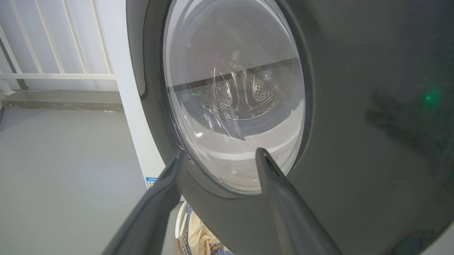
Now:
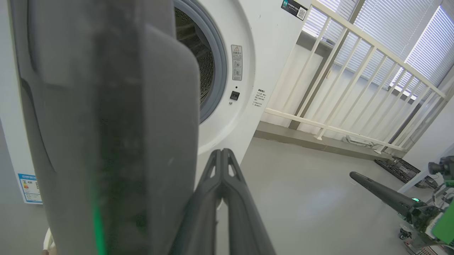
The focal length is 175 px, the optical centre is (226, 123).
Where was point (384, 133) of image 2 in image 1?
out of view
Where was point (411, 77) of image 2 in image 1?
out of view
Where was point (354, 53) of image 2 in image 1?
out of view
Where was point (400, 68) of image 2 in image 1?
out of view
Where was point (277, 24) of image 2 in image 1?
out of view
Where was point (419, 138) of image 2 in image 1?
out of view
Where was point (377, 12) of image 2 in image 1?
out of view
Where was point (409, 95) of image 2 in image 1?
out of view
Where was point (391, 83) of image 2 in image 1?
out of view
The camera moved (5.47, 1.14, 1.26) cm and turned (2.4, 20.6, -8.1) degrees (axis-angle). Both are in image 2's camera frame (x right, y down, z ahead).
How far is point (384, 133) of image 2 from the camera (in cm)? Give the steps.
Same point in image 1: out of view, so can't triangulate
Depth: about 166.4 cm
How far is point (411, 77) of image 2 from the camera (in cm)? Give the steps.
Same point in image 1: out of view, so can't triangulate
Depth: about 139.7 cm
